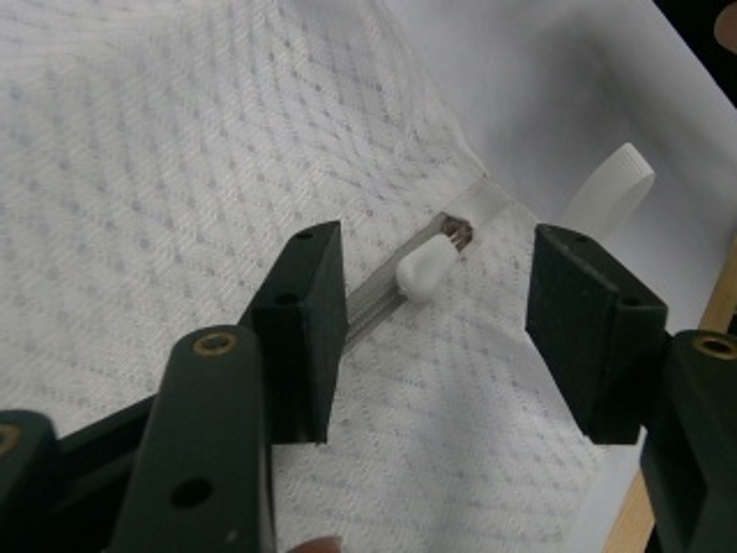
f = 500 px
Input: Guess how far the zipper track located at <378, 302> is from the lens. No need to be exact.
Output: 125 millimetres
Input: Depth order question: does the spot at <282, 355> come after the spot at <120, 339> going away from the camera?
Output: Nope
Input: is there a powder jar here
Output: Nope
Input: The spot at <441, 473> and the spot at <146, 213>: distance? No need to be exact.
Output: 91 millimetres
